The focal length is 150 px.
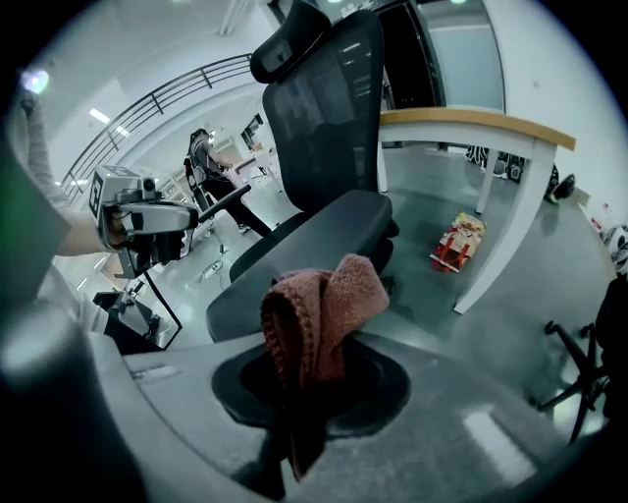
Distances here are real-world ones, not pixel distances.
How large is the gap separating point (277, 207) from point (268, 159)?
34.23 inches

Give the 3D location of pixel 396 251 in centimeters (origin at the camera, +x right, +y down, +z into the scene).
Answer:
(51.1, -1.8, 86.4)

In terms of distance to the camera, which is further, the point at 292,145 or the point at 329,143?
the point at 292,145

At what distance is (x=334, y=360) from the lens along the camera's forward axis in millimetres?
81

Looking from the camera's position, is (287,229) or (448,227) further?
(448,227)

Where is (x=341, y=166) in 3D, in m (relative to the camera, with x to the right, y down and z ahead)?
(0.069, -0.227, 0.348)

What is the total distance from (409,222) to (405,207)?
0.649 ft

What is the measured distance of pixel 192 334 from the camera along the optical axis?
1.07 m

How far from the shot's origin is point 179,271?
213.0cm

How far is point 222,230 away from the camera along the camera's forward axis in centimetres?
250.3

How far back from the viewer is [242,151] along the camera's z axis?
5179 mm

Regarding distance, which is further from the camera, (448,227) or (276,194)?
(276,194)

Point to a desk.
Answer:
(486, 127)

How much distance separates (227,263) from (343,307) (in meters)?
1.86

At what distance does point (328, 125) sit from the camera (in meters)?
0.30

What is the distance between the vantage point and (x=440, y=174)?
4.158ft

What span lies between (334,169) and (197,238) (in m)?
3.71

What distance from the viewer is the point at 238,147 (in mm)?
5060

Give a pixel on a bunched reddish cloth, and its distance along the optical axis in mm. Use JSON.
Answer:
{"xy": [321, 319], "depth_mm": 83}
